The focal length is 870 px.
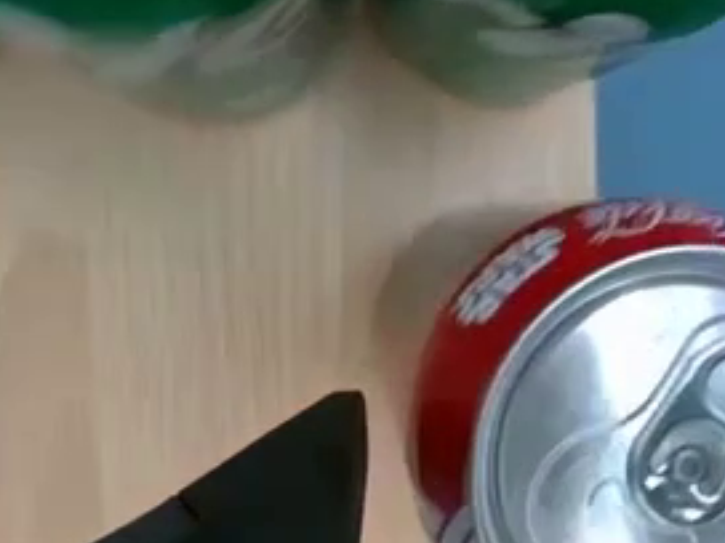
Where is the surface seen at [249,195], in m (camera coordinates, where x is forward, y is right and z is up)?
(0.213, -0.025, 0.018)

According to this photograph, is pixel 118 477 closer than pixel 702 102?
Yes

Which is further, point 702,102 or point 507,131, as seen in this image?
point 702,102

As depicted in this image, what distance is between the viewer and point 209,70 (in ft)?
0.486

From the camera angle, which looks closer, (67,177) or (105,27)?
(105,27)

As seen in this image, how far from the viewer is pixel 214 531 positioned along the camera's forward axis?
0.232ft

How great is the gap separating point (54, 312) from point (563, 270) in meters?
0.143

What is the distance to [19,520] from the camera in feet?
0.707

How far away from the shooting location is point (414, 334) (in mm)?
216

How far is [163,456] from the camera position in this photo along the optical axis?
0.216 meters

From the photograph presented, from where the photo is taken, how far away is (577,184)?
21.4cm

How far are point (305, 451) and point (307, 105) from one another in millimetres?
135

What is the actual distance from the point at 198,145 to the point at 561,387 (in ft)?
0.434

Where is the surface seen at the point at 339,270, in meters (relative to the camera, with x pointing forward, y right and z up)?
(0.214, -0.004, 0.000)

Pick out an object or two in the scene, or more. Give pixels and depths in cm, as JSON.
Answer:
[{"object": "red Coca-Cola can", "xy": [641, 443], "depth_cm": 10.2}]

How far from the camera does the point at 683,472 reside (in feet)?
0.336

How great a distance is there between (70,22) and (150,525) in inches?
2.44

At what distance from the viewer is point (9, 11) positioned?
107 millimetres
